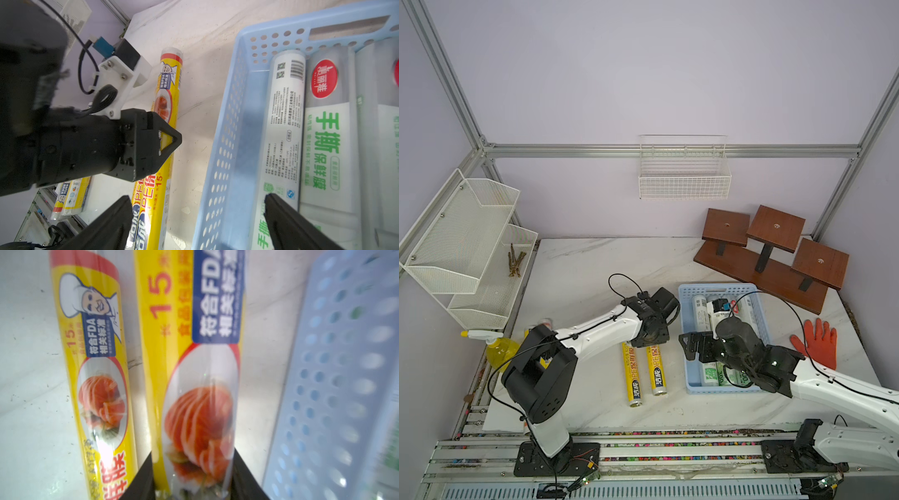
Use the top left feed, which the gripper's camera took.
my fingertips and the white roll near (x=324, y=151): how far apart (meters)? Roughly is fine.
0.15

